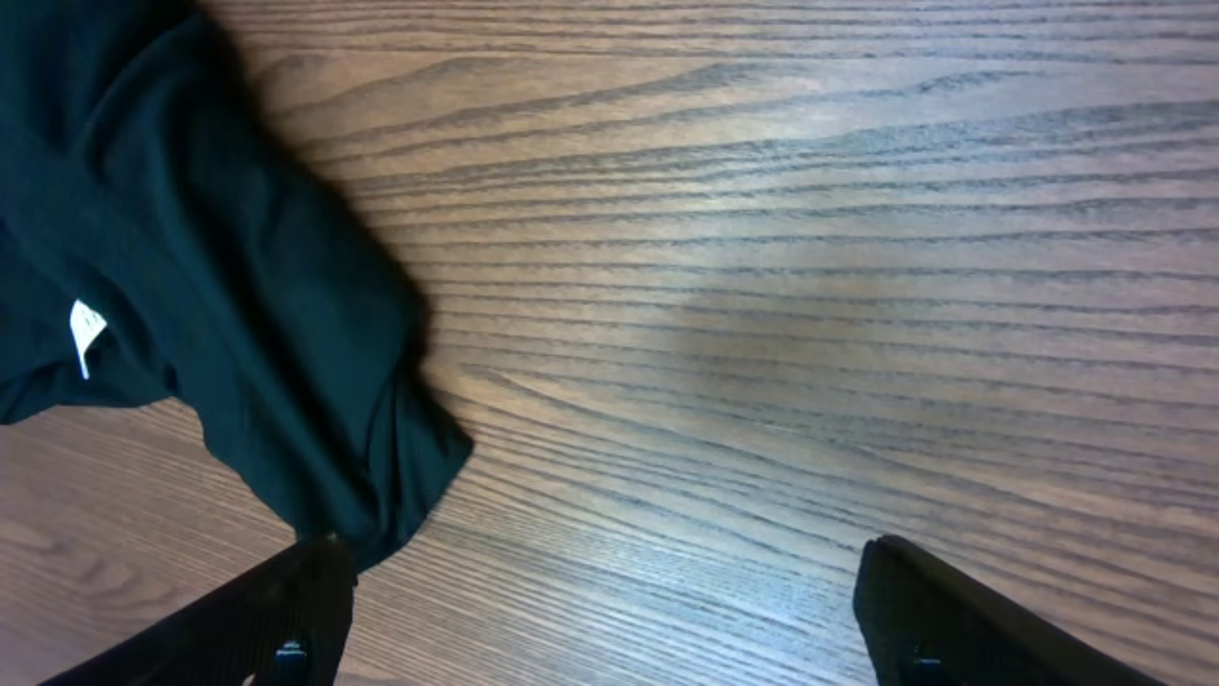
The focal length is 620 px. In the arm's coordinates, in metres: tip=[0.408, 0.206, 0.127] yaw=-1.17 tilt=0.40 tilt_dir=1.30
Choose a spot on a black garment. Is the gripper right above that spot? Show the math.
Black garment: at (172, 225)
Where the gripper would land: (724, 375)
Offset right in the picture: about -0.207 m
Offset up in the picture: about 0.051 m
Picture right, in the arm's axes = (cos(yaw), sin(yaw)) = (cos(-1.17), sin(-1.17)) = (0.390, -0.921)
Picture up, in the arm's axes = (-sin(yaw), cos(yaw)) = (0.921, 0.390)
Move = offset right * picture right + offset up * picture up = -0.207 * (0.390, -0.921) + 0.051 * (0.921, 0.390) = (-0.034, 0.211) m
Goal = tip + move = (0.408, 0.206) + (-0.034, 0.211) = (0.374, 0.417) m
Length of the move = sqrt((-0.034)^2 + 0.211^2) = 0.214 m
Lined up (within 0.02 m)? 0.214 >= 0.02, so no
